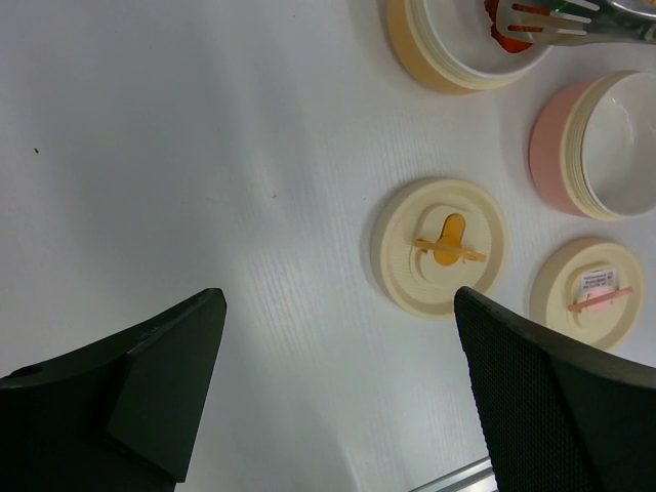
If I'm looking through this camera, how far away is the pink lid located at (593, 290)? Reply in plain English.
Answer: That's 14.3 inches.
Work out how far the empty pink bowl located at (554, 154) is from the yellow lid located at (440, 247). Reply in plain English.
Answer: Close to 4.6 inches.
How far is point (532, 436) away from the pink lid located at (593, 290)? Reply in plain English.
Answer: My estimate is 13.3 inches.
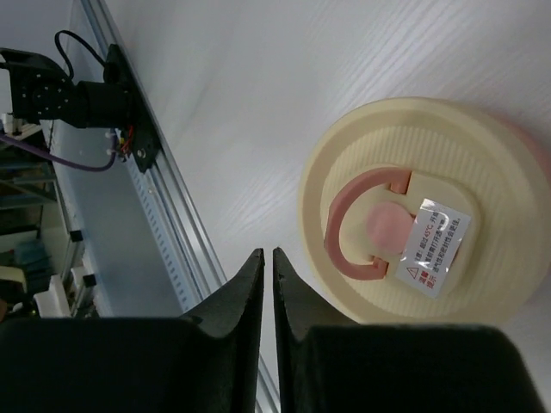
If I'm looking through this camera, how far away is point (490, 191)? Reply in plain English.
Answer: That's 5.0 inches.
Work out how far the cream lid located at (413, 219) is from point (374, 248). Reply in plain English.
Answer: Close to 1.0 inches.
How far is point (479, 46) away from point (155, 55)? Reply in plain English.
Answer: My estimate is 15.1 inches.
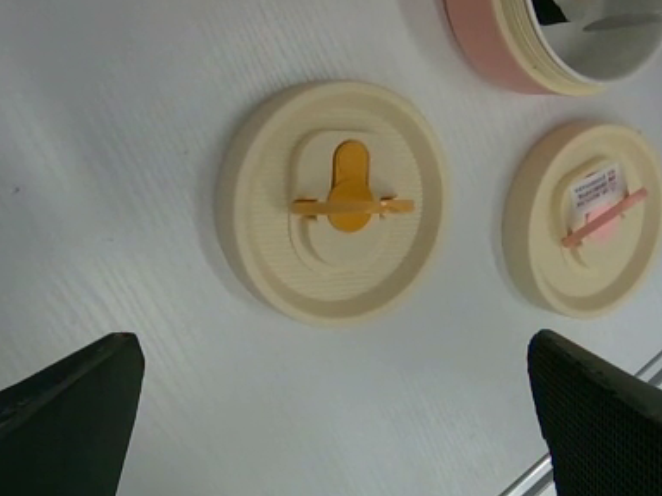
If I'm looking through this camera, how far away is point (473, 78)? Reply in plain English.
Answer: That's 13.9 inches.
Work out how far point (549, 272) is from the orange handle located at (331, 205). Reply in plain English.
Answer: Close to 6.3 inches.
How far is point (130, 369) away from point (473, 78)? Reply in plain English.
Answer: My estimate is 10.5 inches.
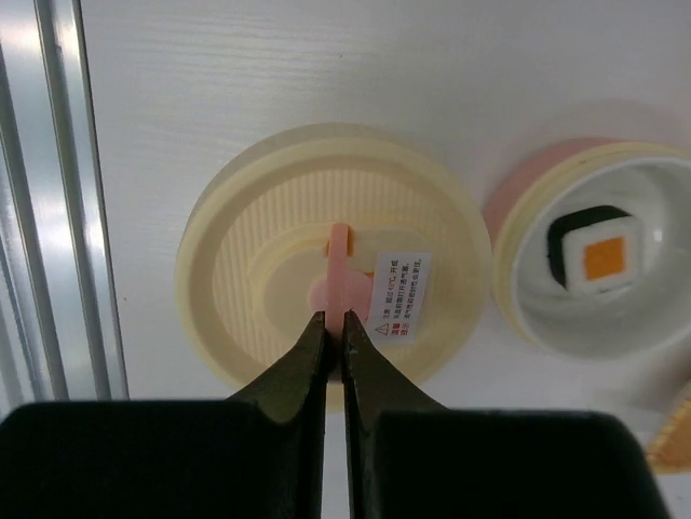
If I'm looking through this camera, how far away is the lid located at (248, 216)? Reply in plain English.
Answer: That's 5.5 inches.
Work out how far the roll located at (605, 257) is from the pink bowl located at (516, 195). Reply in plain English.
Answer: Close to 2.3 inches.
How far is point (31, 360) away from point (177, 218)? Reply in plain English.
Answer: My estimate is 5.9 inches.
